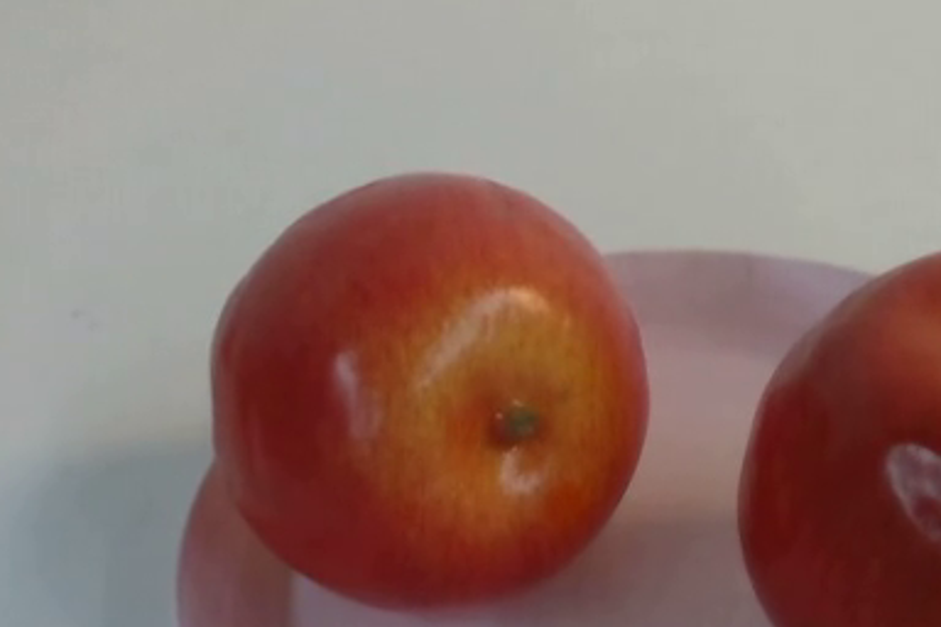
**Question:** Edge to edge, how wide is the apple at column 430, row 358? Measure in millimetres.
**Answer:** 70 millimetres

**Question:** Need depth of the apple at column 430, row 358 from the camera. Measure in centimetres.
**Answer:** 22.3 centimetres

